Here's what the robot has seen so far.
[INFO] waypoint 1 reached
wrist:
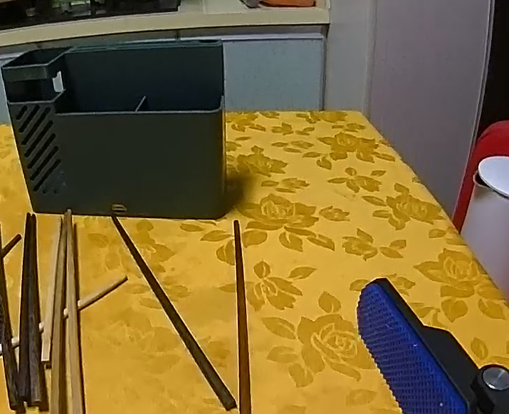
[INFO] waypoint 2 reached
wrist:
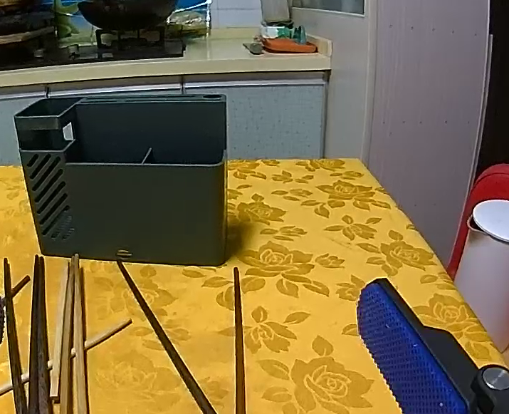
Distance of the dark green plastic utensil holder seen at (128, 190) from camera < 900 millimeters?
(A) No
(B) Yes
B
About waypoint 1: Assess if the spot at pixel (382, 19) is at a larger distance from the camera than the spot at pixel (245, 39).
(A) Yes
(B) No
B
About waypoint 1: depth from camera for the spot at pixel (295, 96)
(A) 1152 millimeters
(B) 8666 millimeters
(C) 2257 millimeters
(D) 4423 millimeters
A
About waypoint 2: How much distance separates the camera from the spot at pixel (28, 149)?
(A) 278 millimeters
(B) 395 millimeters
B
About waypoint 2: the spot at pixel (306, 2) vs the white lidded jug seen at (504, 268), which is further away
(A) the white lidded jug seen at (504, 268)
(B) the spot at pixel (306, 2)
B
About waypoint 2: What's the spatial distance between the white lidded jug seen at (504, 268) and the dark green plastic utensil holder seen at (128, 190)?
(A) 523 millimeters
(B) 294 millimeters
A
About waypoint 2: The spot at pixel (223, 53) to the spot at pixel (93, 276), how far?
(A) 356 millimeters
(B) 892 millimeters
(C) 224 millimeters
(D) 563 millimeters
B
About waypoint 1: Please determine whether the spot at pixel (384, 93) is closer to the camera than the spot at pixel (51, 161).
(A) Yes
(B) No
B
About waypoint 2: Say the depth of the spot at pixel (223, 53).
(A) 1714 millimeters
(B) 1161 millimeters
B
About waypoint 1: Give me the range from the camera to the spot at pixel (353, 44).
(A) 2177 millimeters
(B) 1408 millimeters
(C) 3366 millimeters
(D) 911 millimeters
D
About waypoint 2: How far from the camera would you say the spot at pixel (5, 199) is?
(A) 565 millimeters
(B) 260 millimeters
A
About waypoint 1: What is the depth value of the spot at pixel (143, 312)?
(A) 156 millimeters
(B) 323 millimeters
B
